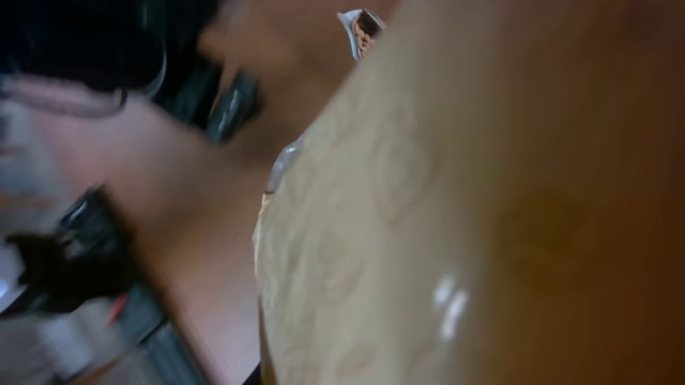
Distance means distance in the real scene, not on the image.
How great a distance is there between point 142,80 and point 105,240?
36.9 centimetres

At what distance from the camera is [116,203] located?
0.55 m

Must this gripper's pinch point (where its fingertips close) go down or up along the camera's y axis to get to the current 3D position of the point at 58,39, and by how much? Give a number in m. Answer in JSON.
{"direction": "up", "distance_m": 0.122}

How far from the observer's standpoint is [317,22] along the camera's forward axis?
1.628ft

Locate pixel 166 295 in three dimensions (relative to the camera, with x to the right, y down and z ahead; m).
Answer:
(-0.246, 0.149, 0.491)

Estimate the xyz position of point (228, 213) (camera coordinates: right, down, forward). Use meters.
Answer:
(-0.155, 0.031, 0.484)

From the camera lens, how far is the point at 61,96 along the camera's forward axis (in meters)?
0.64

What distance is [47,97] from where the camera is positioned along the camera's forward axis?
0.65 m

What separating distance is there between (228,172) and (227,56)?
187mm

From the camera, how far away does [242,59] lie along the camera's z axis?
52.5 cm

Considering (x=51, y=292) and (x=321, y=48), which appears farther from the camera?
(x=321, y=48)

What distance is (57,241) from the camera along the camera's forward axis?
0.41 meters

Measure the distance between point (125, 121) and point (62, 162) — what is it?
149mm

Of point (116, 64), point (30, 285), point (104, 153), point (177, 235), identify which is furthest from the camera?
point (104, 153)

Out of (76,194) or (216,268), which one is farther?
(76,194)

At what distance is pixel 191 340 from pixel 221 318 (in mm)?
55

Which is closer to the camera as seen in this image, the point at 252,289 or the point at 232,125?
the point at 232,125

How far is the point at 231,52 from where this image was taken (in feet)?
1.75

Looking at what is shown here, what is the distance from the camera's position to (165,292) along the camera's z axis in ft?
1.61

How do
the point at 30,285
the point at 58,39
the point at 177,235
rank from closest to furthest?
the point at 58,39 < the point at 30,285 < the point at 177,235

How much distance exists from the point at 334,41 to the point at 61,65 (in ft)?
1.14

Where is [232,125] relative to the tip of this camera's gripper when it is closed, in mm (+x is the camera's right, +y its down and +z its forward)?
(-97, -94, 220)

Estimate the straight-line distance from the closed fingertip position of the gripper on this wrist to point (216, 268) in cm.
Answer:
42.1

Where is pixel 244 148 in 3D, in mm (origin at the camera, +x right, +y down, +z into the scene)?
(-135, -61, 496)

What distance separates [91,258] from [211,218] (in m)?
0.16

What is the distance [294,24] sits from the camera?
508mm
